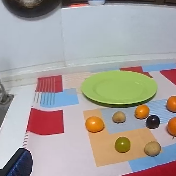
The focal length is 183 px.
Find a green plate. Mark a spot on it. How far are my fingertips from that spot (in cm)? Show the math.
Where the fingertips would meet: pixel (106, 145), depth ≈ 13.1 cm
Green plate: pixel (119, 87), depth ≈ 54.7 cm
Ahead = object depth - fingertip depth = 54.7 - 13.1 = 41.6 cm
Right of the fingertips ≈ 3.7 cm
Down from the fingertips ≈ -6.6 cm
Distance = sqrt(ahead^2 + right^2 + down^2) = sqrt(41.6^2 + 3.7^2 + (-6.6)^2) = 42.3 cm
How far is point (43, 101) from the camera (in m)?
0.48
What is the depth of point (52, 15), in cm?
53.3
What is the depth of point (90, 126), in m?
0.36
